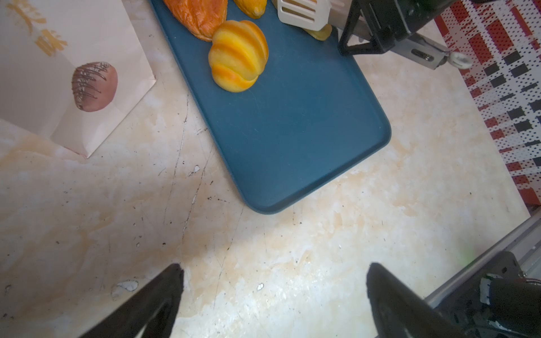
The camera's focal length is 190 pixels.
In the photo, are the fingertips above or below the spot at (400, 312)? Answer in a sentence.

In the photo, the fingertips are above the spot at (400, 312).

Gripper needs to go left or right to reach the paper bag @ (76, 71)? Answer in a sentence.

To reach the paper bag @ (76, 71), the hand has to go left.

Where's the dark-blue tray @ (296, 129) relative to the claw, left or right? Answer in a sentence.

The dark-blue tray @ (296, 129) is positioned to the gripper's right.

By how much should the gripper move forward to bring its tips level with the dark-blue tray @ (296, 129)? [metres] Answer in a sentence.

The gripper's remaining advance to be level with the dark-blue tray @ (296, 129) is 0.198 metres.

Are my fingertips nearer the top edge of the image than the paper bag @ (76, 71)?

No.

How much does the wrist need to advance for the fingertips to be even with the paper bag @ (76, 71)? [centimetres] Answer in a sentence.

In the gripper's forward direction, the gap from the tips to the paper bag @ (76, 71) measures 10.1 centimetres.

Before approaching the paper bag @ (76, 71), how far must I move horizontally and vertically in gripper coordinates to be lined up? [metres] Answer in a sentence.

Aligning the claw with the paper bag @ (76, 71) in the gripper's own frame takes 0.150 metres left and 0.083 metres up.

